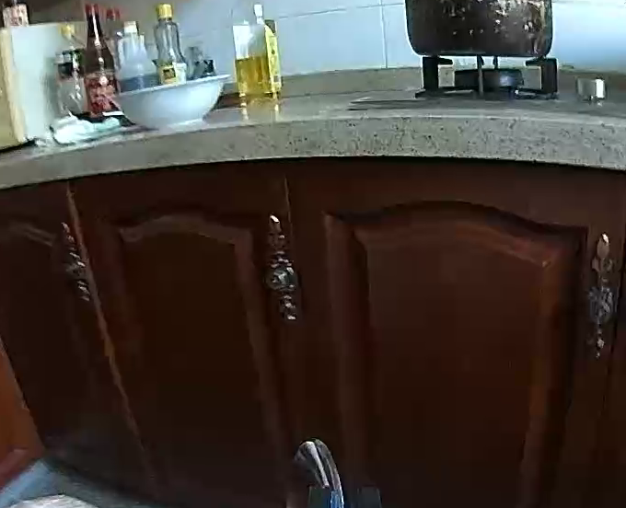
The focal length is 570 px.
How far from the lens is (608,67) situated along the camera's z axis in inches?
37.11

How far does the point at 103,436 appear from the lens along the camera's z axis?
1084 mm

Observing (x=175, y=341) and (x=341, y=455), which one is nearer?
(x=341, y=455)

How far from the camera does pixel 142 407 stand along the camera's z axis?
0.986 meters

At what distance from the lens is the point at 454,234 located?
0.630 metres

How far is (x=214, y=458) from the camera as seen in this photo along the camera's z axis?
94.7cm

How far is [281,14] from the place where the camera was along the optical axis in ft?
3.937

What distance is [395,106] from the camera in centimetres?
69.3

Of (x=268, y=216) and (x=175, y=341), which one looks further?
(x=175, y=341)

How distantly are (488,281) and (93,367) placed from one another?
29.18 inches

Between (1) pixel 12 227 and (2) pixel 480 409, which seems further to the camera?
(1) pixel 12 227

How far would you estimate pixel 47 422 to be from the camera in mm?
1189

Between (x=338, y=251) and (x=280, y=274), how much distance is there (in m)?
0.091

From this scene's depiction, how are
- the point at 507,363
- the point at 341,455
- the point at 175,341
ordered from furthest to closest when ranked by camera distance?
1. the point at 175,341
2. the point at 341,455
3. the point at 507,363

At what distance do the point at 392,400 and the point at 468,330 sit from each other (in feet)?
0.514

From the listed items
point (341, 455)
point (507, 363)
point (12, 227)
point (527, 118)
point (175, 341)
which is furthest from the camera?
point (12, 227)

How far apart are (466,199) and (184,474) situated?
0.748 metres

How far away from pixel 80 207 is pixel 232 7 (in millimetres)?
652

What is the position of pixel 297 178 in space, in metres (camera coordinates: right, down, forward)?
(-0.018, -0.092, 0.689)

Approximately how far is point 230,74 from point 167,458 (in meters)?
0.795

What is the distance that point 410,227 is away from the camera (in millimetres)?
652

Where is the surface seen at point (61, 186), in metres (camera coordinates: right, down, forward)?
(-0.411, -0.124, 0.870)

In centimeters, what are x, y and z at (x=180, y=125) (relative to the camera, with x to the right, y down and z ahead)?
(-18.8, -18.9, 79.1)
